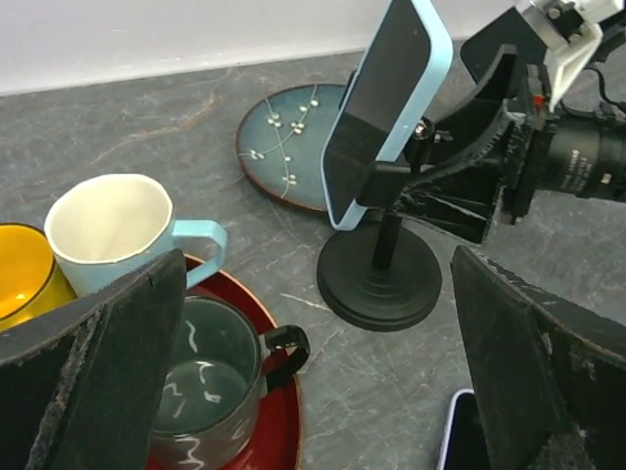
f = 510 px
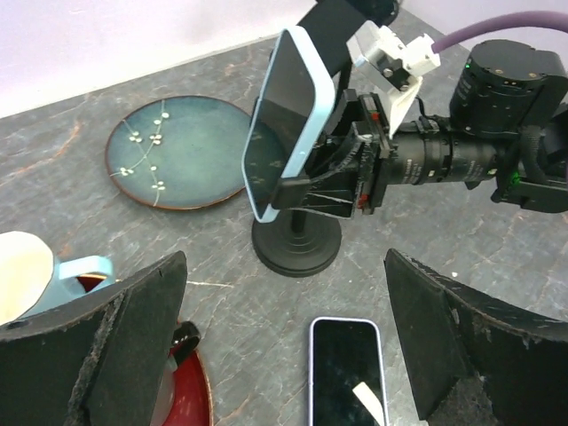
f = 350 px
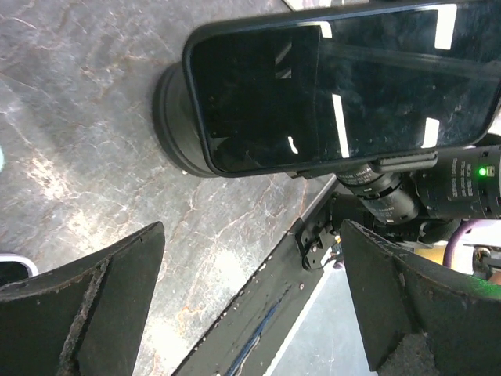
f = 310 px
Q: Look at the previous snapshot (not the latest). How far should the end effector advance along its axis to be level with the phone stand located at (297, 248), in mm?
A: 151 mm
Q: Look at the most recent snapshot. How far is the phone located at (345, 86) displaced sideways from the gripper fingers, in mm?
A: right 41 mm
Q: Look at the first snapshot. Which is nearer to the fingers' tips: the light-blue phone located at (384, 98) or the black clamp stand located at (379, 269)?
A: the light-blue phone
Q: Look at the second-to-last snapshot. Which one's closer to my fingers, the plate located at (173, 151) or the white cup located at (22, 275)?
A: the white cup
